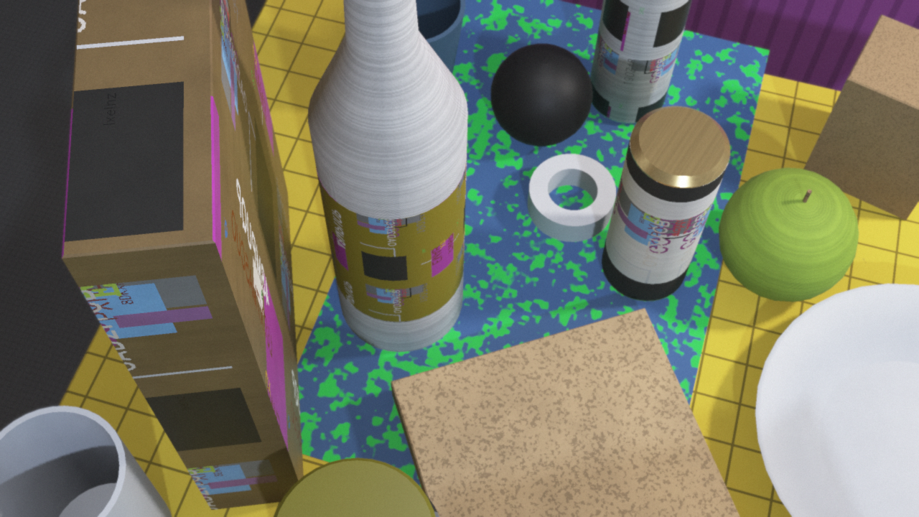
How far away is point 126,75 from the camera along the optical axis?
0.419m

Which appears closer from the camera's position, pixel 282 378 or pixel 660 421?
pixel 282 378

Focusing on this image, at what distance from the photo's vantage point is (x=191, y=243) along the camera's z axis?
1.255 ft

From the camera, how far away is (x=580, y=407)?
0.632 m

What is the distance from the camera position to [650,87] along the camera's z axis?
2.374 feet

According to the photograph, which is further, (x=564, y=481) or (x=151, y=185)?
(x=564, y=481)

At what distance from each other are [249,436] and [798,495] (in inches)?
11.77

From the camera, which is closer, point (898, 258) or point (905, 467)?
point (905, 467)

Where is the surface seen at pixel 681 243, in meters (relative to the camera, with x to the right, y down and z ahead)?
(0.126, -0.008, 0.629)

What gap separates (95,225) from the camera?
386 millimetres

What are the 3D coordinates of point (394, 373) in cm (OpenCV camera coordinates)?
(-3.9, 6.9, 66.4)

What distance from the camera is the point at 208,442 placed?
1.760 ft

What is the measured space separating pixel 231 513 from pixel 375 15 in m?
0.309

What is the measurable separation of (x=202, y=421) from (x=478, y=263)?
0.791ft

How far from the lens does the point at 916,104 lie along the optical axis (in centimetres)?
64.6

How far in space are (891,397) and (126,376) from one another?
0.453m

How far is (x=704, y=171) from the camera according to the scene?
577 millimetres

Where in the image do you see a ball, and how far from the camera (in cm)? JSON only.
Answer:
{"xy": [541, 95], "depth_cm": 69.6}
